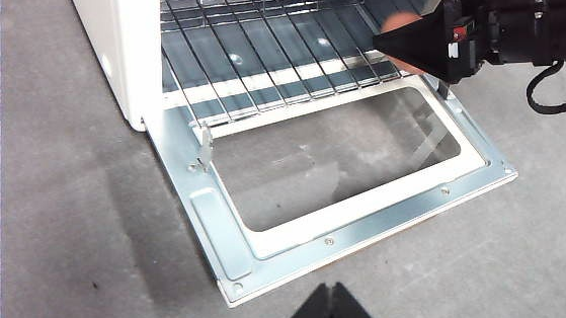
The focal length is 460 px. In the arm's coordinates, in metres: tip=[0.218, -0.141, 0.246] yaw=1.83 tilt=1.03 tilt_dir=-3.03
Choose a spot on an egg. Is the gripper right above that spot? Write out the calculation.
Egg: pixel (404, 23)
Spot straight below the gripper: below the picture
Gap right in the picture: about 0.092 m
Gap up in the picture: about 0.313 m
Picture right, in the arm's axes = (cos(yaw), sin(yaw)) = (cos(1.83), sin(1.83)) = (-0.256, 0.967)
Picture up, in the arm's axes = (-sin(yaw), cos(yaw)) = (-0.967, -0.256)
Move = gap right * picture right + gap up * picture up = 0.092 * (-0.256, 0.967) + 0.313 * (-0.967, -0.256) = (-0.326, 0.009) m
Target = tip + move = (0.218, -0.141) + (-0.326, 0.009) = (-0.108, -0.132) m
Distance to move = sqrt((-0.326)^2 + 0.009^2) = 0.326 m
Lined up (within 0.02 m)? 0.326 >= 0.02, so no
